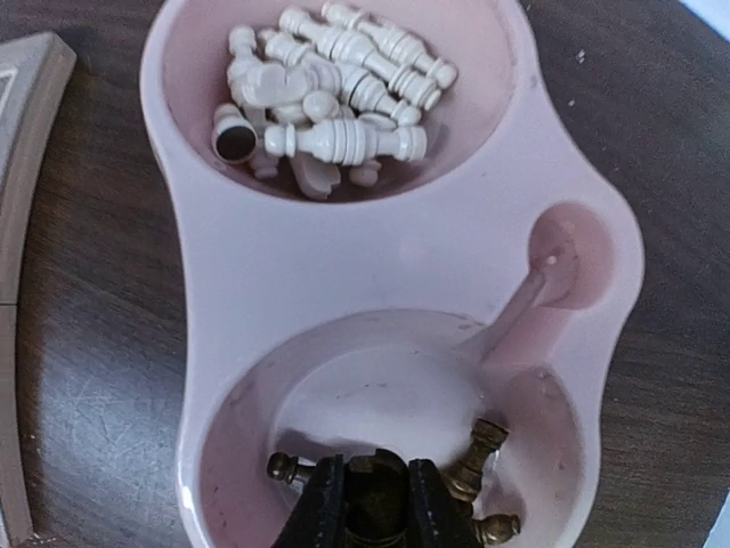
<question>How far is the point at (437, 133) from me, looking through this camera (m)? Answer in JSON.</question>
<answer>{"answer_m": 0.148}</answer>
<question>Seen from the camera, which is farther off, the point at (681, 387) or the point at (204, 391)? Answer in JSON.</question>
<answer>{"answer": "point at (681, 387)"}</answer>
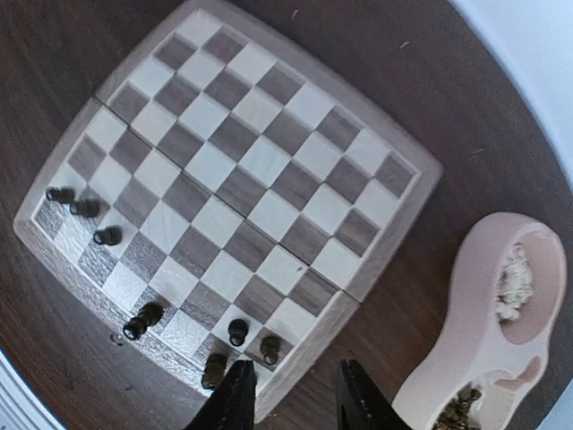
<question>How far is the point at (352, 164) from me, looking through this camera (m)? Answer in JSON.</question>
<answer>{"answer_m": 0.242}</answer>
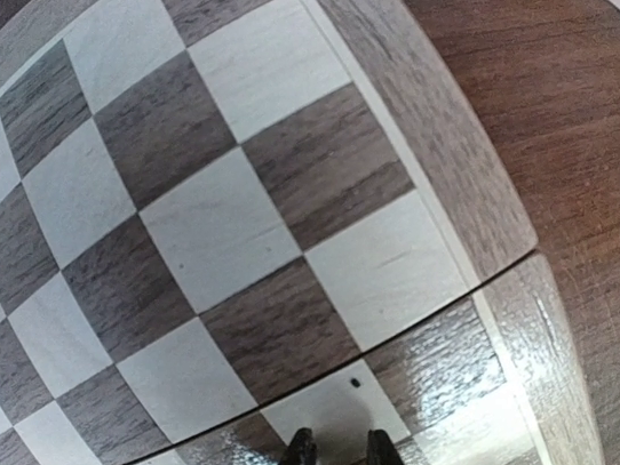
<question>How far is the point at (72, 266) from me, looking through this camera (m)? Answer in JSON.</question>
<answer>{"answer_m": 0.092}</answer>
